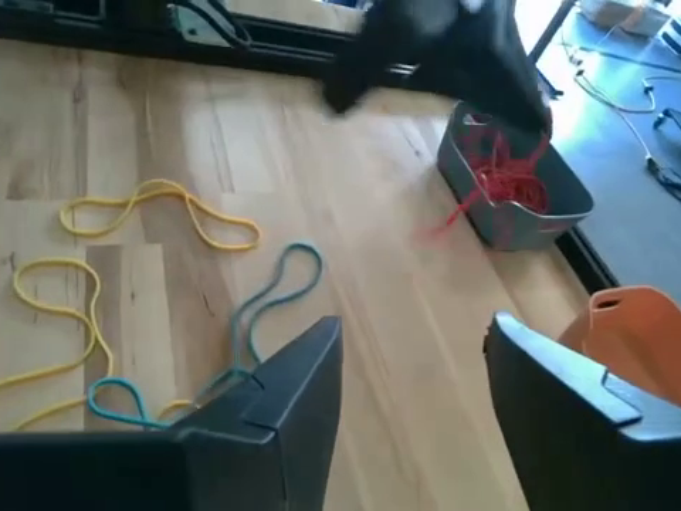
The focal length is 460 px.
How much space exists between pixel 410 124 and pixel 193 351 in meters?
0.34

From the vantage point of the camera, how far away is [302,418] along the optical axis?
2.67 inches

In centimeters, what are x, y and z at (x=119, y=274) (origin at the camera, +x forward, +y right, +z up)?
(29.6, -13.6, -1.2)

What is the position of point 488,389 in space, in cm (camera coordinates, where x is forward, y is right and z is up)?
(32.0, 10.6, -9.5)

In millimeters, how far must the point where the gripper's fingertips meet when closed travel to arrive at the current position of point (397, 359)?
215

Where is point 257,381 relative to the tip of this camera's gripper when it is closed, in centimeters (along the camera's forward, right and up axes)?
(-3.8, -3.2, 0.0)

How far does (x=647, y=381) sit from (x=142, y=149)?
1.461 feet

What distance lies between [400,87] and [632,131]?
303.9 cm

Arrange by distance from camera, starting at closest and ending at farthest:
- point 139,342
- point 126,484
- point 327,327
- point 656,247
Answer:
point 126,484 → point 327,327 → point 139,342 → point 656,247

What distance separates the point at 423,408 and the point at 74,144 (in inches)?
12.28

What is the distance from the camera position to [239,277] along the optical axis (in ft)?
1.05

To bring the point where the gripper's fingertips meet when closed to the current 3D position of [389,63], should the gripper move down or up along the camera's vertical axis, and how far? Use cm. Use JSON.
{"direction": "up", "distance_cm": 8.4}

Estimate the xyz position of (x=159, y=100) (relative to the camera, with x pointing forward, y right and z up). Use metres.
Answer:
(0.408, -0.155, 0.134)

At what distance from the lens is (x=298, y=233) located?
0.36m

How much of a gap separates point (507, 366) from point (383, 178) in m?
0.36

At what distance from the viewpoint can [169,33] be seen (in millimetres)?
435

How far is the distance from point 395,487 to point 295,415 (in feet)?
0.76

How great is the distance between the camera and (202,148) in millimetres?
386

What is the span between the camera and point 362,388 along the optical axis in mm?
294

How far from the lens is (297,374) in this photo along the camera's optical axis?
0.07m

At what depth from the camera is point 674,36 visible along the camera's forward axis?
12.841ft

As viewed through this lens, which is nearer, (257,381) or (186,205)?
(257,381)

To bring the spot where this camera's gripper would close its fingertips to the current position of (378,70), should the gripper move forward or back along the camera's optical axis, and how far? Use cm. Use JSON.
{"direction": "forward", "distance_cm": 5.0}

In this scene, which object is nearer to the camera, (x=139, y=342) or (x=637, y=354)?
(x=139, y=342)

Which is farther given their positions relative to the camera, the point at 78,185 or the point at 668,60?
the point at 668,60

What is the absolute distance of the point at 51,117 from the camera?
0.36 metres

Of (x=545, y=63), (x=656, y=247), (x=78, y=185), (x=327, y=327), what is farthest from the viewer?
(x=545, y=63)
